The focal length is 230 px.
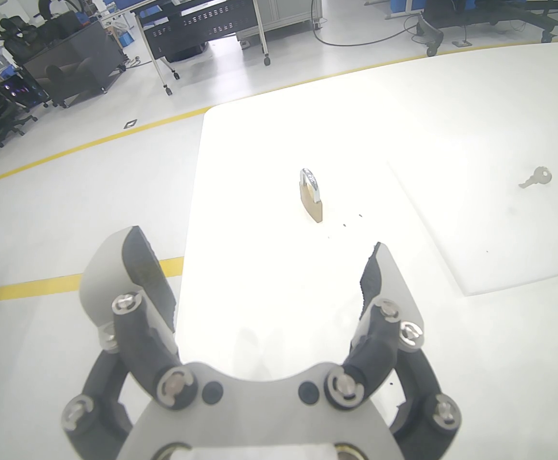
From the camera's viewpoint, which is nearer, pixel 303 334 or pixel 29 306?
pixel 303 334

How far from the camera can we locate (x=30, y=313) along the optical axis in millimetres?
1115

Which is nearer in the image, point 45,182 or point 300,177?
point 300,177

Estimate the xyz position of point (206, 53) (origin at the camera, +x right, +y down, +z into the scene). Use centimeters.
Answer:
(-91.5, -225.0, 284.3)

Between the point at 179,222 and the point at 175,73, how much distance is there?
2.259 m

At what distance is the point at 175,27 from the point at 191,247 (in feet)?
8.822

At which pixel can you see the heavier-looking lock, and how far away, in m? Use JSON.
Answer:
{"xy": [312, 196], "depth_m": 0.263}

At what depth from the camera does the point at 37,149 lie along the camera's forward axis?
7.618 feet

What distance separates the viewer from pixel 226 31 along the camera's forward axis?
81.39 inches

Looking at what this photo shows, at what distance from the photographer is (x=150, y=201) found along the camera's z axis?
4.712 feet

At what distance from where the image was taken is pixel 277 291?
0.244m

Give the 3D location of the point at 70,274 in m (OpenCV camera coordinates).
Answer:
(-1.208, 0.259, 1.216)

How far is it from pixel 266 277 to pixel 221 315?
0.204 ft

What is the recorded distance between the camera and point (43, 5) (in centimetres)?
217.7

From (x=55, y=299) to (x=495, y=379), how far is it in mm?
1723

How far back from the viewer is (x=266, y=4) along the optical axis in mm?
2303

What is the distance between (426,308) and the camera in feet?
0.701

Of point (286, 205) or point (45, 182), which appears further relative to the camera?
point (45, 182)
